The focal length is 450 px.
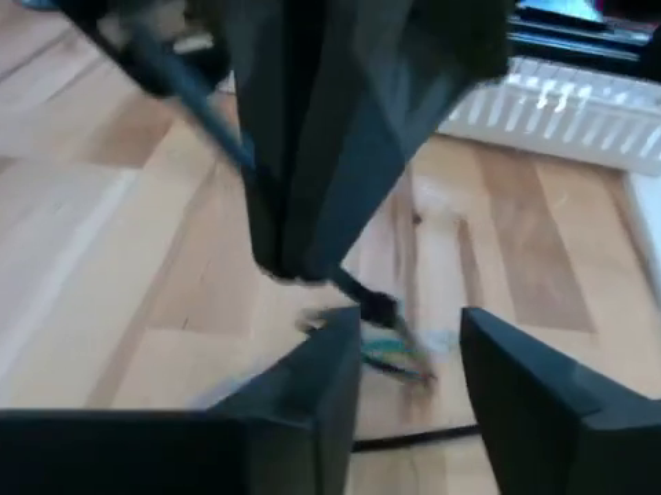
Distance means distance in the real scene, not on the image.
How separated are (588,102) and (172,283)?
0.28 meters

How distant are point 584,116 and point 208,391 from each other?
29.2cm

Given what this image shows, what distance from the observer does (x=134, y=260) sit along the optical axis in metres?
0.22

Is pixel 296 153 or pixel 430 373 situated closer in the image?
pixel 296 153

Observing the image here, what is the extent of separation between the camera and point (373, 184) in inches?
3.42

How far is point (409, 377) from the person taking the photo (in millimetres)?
191

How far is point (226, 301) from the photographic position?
8.29 inches

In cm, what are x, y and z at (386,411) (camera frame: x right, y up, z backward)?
(2.3, -6.7, -17.9)

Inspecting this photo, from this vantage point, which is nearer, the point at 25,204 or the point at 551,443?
the point at 551,443

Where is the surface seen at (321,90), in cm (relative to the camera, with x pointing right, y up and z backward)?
(-0.1, 2.7, -7.7)

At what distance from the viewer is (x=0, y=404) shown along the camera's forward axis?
169 millimetres

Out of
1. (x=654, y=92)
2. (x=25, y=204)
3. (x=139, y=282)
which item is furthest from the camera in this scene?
(x=654, y=92)

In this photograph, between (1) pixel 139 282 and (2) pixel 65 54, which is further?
(2) pixel 65 54

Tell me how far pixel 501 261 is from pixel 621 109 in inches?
5.87

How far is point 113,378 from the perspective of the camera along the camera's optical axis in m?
0.18

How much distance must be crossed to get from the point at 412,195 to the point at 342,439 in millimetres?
223

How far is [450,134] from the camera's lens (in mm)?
330

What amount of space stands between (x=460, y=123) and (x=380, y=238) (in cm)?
13.1

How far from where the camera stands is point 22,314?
19.6 centimetres

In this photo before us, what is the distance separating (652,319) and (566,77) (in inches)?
7.96

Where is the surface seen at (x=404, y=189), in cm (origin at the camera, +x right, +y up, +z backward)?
(4.7, 3.7, -28.3)

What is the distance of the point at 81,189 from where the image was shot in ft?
0.83

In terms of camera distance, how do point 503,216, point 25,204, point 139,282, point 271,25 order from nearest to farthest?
point 271,25, point 139,282, point 25,204, point 503,216
